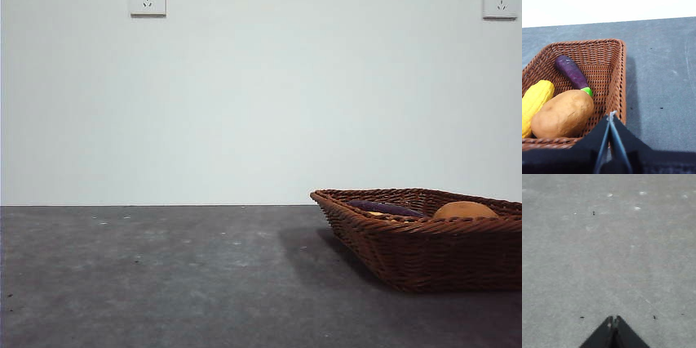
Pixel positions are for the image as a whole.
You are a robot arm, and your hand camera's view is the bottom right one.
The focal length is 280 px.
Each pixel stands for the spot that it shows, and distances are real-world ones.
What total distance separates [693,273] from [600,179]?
0.377 meters

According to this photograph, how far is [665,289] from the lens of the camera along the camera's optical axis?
0.310m

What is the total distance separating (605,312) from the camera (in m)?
0.287

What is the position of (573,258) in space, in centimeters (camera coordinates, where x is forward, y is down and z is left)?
(37.3, -0.4, 4.8)

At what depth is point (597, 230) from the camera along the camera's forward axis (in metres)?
0.434

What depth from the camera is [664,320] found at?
27.3cm

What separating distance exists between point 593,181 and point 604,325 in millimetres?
550

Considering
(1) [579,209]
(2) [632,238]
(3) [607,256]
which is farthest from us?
(1) [579,209]

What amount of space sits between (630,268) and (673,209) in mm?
185

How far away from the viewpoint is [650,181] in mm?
607

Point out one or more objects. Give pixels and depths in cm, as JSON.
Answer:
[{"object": "table", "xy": [536, 256], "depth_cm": 38.3}]

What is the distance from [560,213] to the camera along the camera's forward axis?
49.1 centimetres

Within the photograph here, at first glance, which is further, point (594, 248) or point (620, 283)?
point (594, 248)

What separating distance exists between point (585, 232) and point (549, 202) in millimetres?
150

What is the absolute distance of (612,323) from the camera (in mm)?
121

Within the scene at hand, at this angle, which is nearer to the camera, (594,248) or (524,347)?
(524,347)

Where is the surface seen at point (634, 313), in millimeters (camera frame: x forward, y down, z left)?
(283, 54, -26)

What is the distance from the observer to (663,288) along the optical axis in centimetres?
31.2
